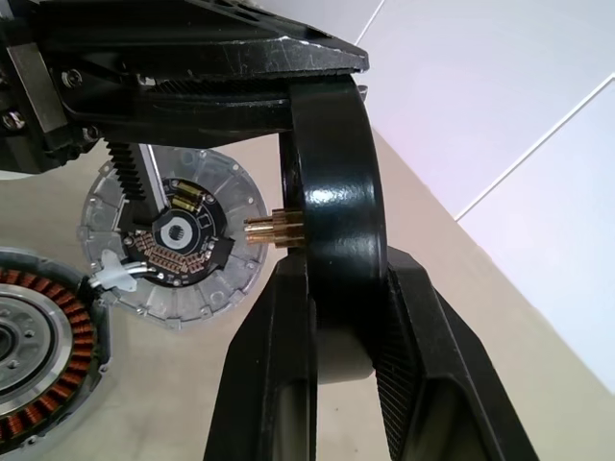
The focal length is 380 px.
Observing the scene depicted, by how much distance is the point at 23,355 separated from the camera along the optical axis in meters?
0.157

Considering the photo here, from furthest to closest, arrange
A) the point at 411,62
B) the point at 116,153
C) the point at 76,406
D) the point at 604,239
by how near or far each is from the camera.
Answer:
the point at 411,62 → the point at 604,239 → the point at 76,406 → the point at 116,153

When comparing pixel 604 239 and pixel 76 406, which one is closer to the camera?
pixel 76 406

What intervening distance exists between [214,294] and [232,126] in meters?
0.092

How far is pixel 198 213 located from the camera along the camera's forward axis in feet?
0.513

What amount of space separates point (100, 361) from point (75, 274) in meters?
0.043

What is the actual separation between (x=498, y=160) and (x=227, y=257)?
50.2cm

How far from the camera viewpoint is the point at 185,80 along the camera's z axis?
0.082 metres

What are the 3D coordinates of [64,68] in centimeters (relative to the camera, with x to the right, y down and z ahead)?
(-5.5, -3.7, 8.6)

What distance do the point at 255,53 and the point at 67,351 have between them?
0.517 ft

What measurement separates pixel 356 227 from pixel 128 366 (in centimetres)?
16.6

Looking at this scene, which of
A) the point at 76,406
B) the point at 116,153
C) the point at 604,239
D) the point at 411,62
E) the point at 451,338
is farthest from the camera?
the point at 411,62

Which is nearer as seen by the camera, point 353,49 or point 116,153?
point 353,49

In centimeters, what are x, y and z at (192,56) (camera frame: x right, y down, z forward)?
(-2.3, -3.6, 7.8)

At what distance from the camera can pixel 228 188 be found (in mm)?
153

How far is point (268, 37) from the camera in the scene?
2.99 inches

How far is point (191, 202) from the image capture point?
0.508 ft

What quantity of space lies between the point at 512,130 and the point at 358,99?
534 millimetres

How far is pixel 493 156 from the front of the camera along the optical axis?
54.1 centimetres

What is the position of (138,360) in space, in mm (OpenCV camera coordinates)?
(-83, 66, 191)

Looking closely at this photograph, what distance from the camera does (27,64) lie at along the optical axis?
82mm

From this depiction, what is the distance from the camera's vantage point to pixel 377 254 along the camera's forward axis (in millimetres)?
73

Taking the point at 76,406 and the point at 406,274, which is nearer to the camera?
the point at 406,274
